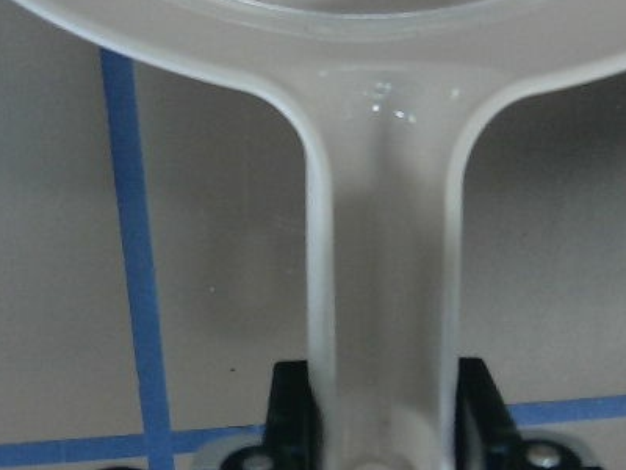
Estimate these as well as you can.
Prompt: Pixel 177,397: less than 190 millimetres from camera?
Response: No

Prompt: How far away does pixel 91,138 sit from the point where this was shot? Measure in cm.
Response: About 24.1 centimetres

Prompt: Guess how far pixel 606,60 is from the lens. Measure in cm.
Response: About 15.2 centimetres

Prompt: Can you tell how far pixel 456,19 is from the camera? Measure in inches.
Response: About 7.7 inches

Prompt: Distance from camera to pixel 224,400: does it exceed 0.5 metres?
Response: No

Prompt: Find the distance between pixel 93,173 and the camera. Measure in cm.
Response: About 24.4 centimetres

